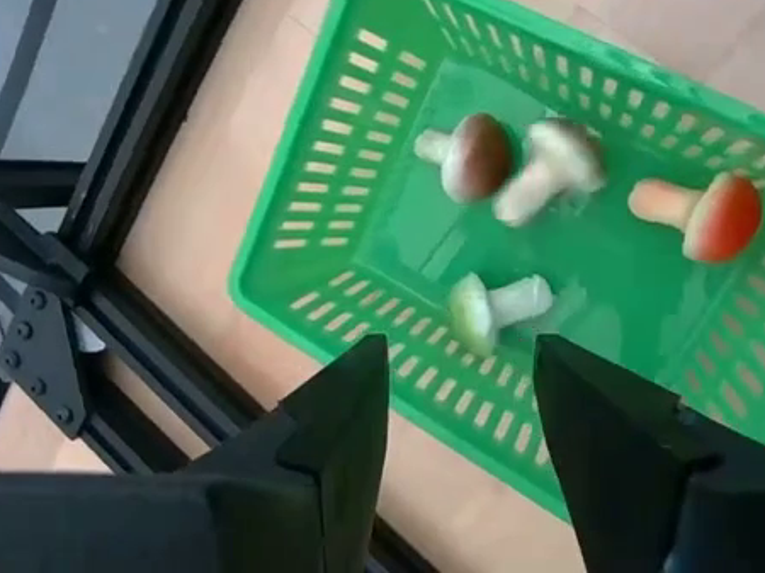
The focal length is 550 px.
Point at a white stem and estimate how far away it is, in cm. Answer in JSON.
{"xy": [521, 301], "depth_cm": 18.6}
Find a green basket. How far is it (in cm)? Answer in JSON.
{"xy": [736, 332], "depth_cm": 16.4}
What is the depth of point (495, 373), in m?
0.194
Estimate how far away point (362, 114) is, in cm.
18.1
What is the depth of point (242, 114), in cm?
22.9
